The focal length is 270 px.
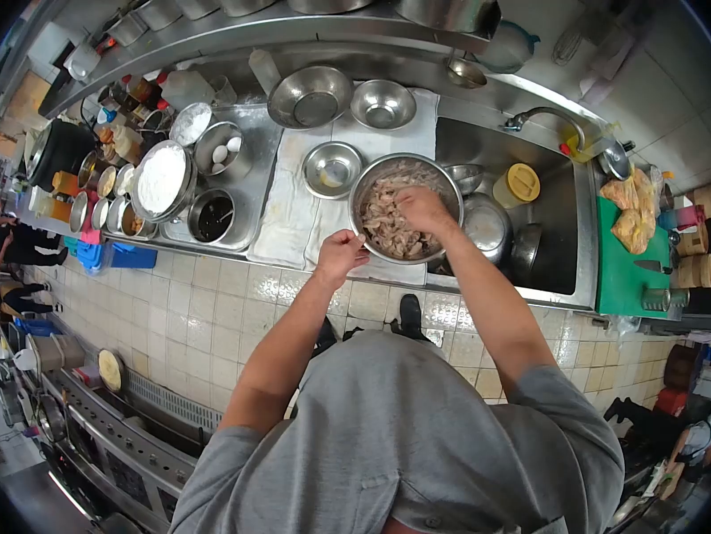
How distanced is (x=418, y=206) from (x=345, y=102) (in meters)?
0.39

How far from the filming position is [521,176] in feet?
2.75

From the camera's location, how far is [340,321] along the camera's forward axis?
157.2 cm

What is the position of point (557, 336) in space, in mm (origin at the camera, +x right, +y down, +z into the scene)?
(1506, 521, 1585)

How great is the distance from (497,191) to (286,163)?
0.81 m

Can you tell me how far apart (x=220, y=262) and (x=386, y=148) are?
1402mm

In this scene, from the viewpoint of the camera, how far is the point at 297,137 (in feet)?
2.27

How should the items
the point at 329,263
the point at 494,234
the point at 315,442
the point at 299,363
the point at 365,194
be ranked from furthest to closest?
1. the point at 494,234
2. the point at 365,194
3. the point at 329,263
4. the point at 299,363
5. the point at 315,442

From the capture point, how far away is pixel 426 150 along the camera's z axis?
676 millimetres

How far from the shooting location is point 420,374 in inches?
12.73

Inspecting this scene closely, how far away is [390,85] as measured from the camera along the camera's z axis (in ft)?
1.96

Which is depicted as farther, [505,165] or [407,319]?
[407,319]

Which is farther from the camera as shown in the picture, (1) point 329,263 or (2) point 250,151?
(2) point 250,151

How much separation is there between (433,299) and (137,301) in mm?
2388

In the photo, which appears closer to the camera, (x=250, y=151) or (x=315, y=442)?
(x=315, y=442)

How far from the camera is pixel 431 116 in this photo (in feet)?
2.25

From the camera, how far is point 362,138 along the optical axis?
0.68m

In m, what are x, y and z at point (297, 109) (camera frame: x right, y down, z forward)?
(-0.176, -0.466, 0.704)

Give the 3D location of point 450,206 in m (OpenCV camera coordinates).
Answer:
(0.225, -0.144, 0.614)

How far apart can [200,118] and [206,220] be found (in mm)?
368

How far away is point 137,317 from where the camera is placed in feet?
5.94

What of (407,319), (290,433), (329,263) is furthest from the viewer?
(407,319)

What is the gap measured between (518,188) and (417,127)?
1.497 feet
